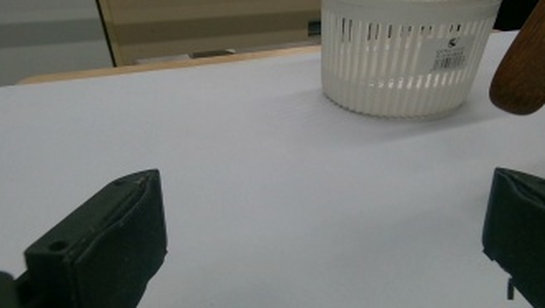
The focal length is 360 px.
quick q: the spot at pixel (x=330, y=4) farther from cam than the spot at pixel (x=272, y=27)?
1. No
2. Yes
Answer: 1
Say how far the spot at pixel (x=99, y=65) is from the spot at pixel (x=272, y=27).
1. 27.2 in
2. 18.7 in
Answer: 1
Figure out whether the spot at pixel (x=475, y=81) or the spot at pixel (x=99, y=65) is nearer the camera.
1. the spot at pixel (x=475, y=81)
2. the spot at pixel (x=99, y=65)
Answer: 1
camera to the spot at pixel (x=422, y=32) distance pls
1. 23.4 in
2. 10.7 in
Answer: 2
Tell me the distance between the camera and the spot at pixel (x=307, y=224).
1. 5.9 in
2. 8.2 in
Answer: 2
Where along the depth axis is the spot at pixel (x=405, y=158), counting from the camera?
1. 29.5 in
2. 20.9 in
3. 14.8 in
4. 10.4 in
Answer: 4
